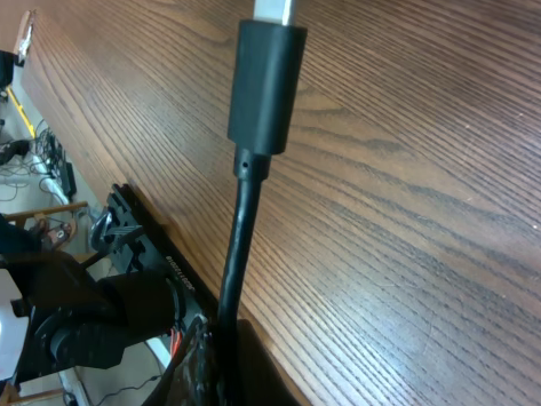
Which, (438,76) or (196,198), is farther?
(196,198)

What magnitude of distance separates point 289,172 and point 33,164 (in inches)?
112.64

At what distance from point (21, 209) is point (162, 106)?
2.58m

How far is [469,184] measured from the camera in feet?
0.74

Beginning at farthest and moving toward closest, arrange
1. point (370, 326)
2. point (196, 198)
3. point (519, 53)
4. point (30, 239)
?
point (30, 239) → point (196, 198) → point (370, 326) → point (519, 53)

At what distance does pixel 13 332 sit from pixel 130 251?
0.16 metres

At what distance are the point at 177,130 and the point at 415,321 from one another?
0.27 metres

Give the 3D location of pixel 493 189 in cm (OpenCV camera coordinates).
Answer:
(12.3, -0.8, 22.0)

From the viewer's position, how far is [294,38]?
0.227ft

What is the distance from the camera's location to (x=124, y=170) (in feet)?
1.43

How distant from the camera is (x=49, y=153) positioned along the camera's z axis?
2.37 m

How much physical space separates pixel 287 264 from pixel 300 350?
6.7 cm

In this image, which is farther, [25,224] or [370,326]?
[25,224]

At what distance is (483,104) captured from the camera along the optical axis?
0.22m

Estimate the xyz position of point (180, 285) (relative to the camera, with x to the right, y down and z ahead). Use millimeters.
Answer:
(-84, 76, 337)

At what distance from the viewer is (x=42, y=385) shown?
2323 millimetres

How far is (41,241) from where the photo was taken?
6.181 feet

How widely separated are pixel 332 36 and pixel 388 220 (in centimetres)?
13.8

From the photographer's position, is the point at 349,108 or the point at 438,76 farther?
the point at 349,108

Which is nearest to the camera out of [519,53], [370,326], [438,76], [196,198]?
[519,53]

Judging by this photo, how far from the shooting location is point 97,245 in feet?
1.40

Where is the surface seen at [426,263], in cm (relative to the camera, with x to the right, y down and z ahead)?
(9.5, 3.8, 24.1)

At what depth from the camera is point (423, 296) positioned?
0.794 ft
